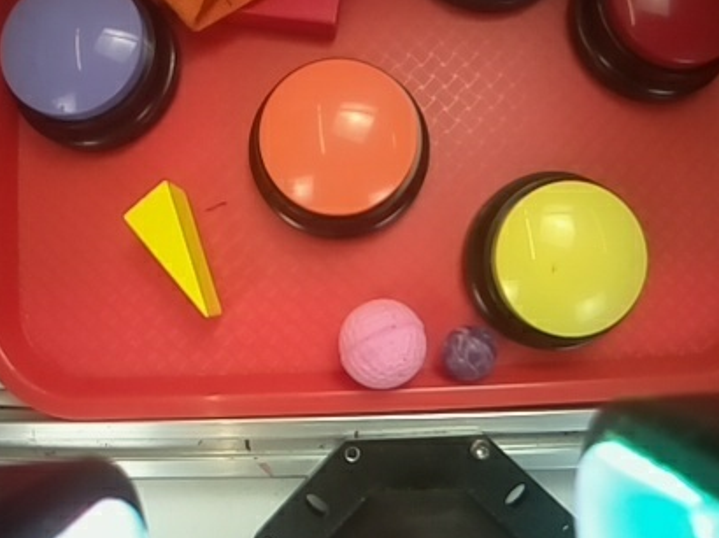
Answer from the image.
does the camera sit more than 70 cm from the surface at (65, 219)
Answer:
Nope
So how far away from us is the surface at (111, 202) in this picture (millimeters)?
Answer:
Around 301 mm
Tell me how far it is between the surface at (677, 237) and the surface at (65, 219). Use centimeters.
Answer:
Around 32.4 cm
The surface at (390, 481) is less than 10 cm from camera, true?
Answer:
Nope
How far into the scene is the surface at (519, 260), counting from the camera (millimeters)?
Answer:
Around 267 mm
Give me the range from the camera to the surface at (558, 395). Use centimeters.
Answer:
Around 28.3 cm
